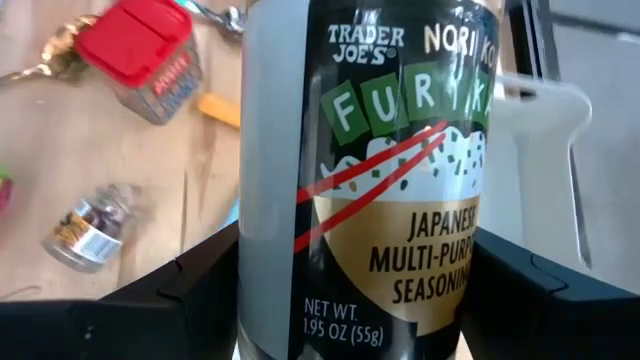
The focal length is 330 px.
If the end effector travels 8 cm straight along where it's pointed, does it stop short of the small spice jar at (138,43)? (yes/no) yes
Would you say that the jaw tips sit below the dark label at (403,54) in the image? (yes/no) yes
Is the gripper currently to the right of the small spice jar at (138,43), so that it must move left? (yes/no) yes
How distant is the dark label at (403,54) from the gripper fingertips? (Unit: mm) around 65 mm
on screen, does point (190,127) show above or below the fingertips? above
